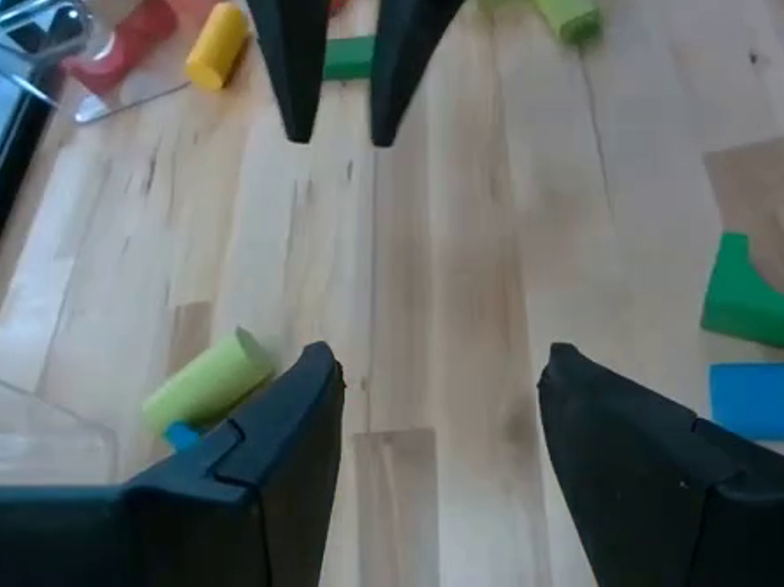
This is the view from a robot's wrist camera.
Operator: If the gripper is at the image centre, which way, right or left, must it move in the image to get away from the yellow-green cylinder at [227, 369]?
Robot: Right.
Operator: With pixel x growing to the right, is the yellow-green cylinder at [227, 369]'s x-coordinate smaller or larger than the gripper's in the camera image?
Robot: Smaller.
